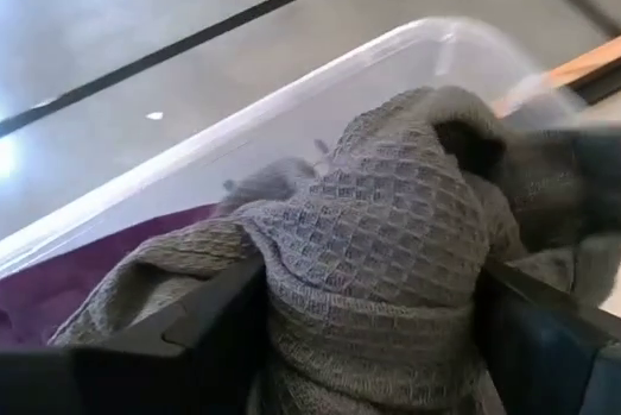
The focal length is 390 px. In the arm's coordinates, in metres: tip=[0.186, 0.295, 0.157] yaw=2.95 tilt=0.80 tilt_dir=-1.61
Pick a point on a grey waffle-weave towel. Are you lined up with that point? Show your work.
Grey waffle-weave towel: pixel (392, 237)
Spot straight below the gripper: (370, 271)
Offset right in the image ≈ 0.007 m
Offset up in the image ≈ -0.002 m
Image right, in the arm's axes = (cos(yaw), sin(yaw)) = (cos(2.95), sin(2.95)) = (-0.982, 0.190)
Image up, in the arm's axes = (-sin(yaw), cos(yaw)) = (-0.190, -0.982)
Move = offset right × image right + offset up × image up = 0.007 × (-0.982, 0.190) + (-0.002) × (-0.190, -0.982) = (-0.006, 0.003) m
Target = tip + move = (0.186, 0.295) + (-0.006, 0.003) = (0.180, 0.298) m
Distance to move = √((-0.006)² + 0.003²) = 0.007 m
Lined up (within 0.02 m)? 0.007 < 0.02, so yes
